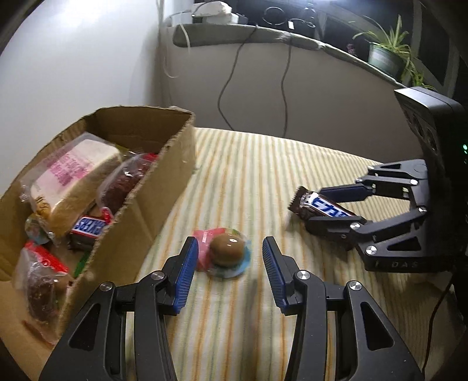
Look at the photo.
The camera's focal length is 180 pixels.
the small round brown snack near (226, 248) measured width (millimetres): 24
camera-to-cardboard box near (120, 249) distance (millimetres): 83
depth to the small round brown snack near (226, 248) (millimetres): 119
